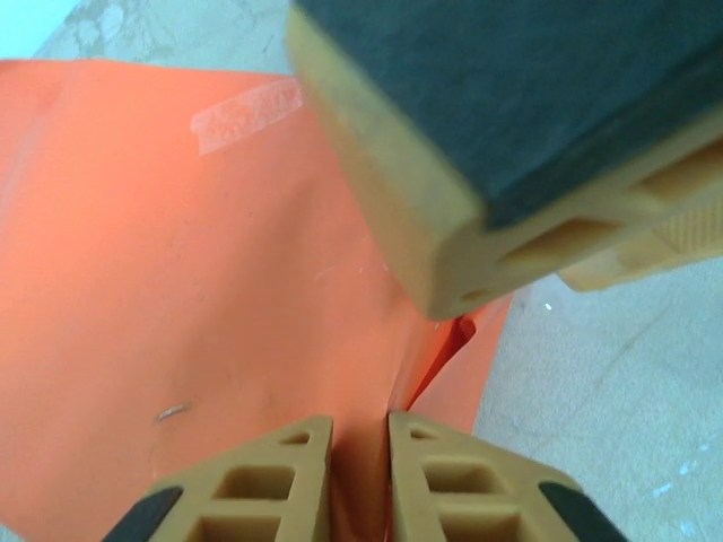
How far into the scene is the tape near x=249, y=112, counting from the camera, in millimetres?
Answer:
166 mm
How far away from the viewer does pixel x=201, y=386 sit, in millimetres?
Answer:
132 mm
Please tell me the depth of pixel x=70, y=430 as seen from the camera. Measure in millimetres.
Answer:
135 mm
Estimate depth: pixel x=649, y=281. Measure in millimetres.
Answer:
143 mm
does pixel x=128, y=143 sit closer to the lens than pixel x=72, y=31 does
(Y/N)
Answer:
Y
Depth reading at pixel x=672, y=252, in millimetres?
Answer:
74 mm
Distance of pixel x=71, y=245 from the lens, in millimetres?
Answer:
161 mm
